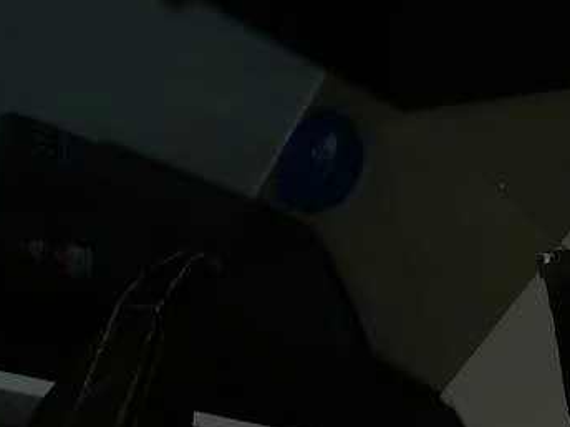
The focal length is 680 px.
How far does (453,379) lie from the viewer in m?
1.09

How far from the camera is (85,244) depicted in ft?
3.52

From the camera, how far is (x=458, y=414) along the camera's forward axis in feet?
3.43

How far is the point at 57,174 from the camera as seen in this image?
3.906ft

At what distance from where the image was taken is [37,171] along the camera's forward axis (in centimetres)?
116.5

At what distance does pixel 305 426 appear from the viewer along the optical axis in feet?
2.86

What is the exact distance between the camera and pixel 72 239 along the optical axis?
41.93 inches
